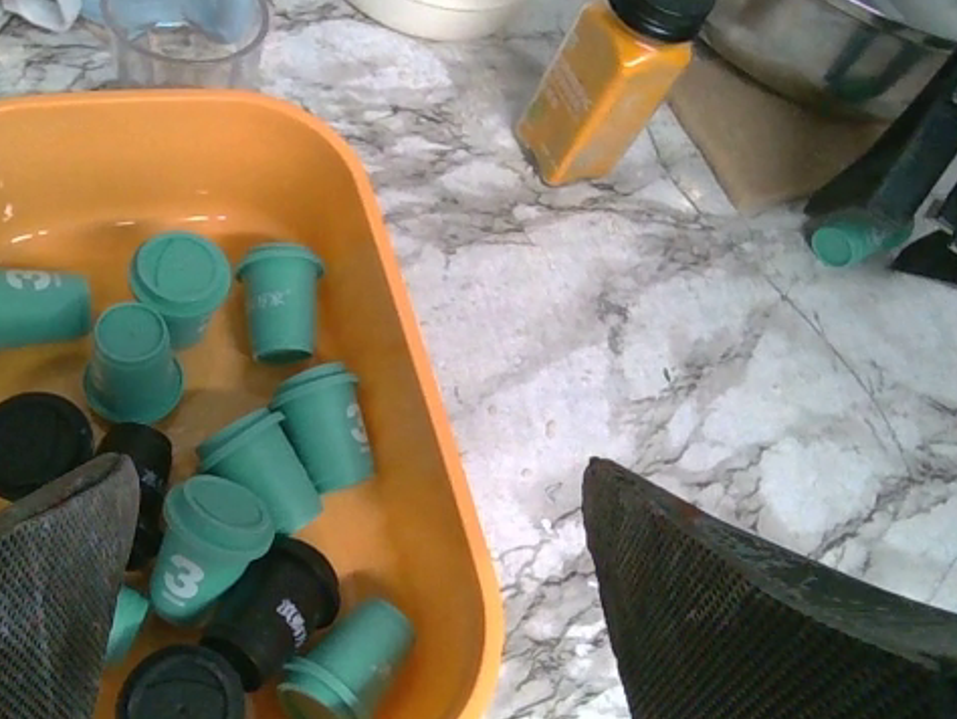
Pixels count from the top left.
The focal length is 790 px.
Prompt: Reading the picture like a line of English text, which of the black cup-shaped coffee capsule at (281, 598) or the amber bottle at (628, 47) would you reach last?
Response: the amber bottle

Prompt: After the wrist spins the camera half a turn around its viewing axis, where would the black cup-shaped coffee capsule at (281, 598) be relative to the amber bottle at (628, 47): right or left?
Response: right

Prompt: In a y-up frame laid over the photo, is the y component of the offset vector from the black cup-shaped coffee capsule at (281, 598) toward the amber bottle at (628, 47) negative or positive?
Response: positive

